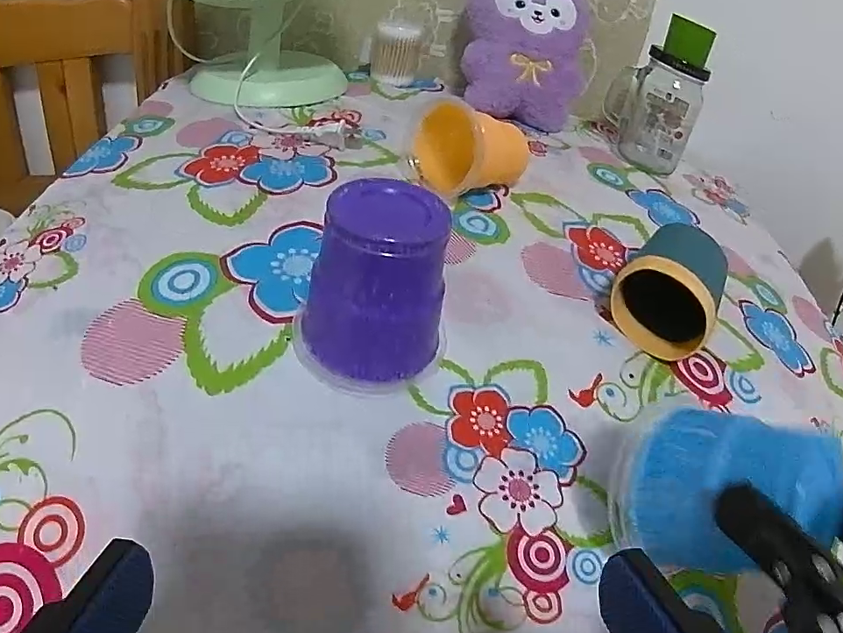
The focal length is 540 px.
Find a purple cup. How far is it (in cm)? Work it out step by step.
Pixel: (369, 322)
Endpoints: (363, 383), (384, 179)
Size in the image = sqrt((384 - 363)^2 + (383 - 179)^2) = 205 px
True size: about 9.4 cm
Depth = focal length * true size / size in the image = 540 * 9.4 / 205 = 24.8 cm
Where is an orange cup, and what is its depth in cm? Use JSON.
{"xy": [462, 148], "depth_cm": 37.2}
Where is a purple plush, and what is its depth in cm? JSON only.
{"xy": [525, 10], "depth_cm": 45.6}
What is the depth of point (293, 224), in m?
0.34
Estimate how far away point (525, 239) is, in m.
0.37
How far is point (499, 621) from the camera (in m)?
0.19
